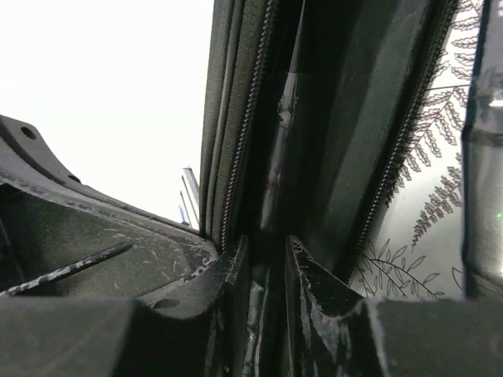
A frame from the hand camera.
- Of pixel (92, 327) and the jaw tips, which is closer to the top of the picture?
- The jaw tips are nearer the top of the picture than pixel (92, 327).
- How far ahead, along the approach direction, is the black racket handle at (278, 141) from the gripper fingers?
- Counting only the direction the gripper points, the black racket handle at (278, 141) is ahead of the jaw tips by 2.1 cm.
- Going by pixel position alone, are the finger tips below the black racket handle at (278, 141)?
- Yes.
